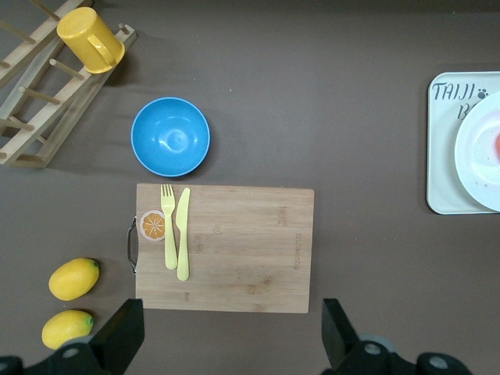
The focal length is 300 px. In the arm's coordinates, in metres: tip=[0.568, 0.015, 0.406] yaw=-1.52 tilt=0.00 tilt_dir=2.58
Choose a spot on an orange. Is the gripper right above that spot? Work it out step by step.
Orange: at (151, 224)
Where the gripper would land: (247, 205)
Offset right in the image ≈ -0.178 m
Offset up in the image ≈ -0.032 m
Image right, in the arm's axes = (cos(yaw), sin(yaw)) = (cos(-1.52), sin(-1.52)) = (0.051, -0.999)
Image up, in the arm's axes = (-sin(yaw), cos(yaw)) = (0.999, 0.051)
Move = offset right × image right + offset up × image up = -0.178 × (0.051, -0.999) + (-0.032) × (0.999, 0.051) = (-0.041, 0.176) m
Goal = tip + move = (0.568, 0.015) + (-0.041, 0.176) = (0.527, 0.191) m
Length of the move = √((-0.041)² + 0.176²) = 0.181 m
Lined up (within 0.02 m)? 0.181 ≥ 0.02, so no
